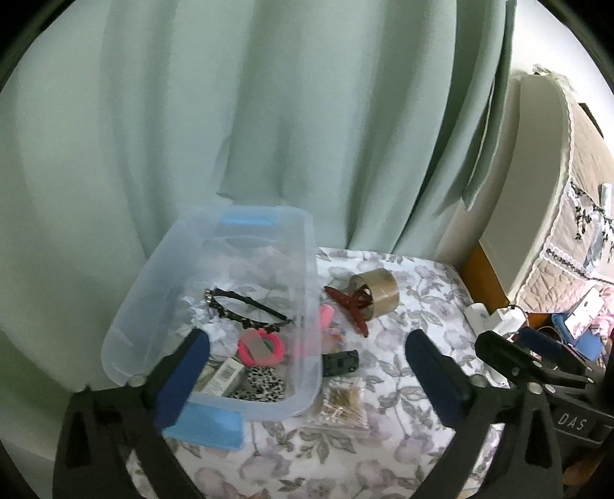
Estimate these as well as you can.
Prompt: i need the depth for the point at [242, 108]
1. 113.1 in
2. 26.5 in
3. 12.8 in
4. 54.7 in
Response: 3

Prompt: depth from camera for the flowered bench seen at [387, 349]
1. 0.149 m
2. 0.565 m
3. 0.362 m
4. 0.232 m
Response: 3

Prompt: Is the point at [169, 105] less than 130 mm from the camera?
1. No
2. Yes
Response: 1

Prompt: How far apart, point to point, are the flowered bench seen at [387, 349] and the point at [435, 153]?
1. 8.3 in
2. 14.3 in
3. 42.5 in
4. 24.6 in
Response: 2

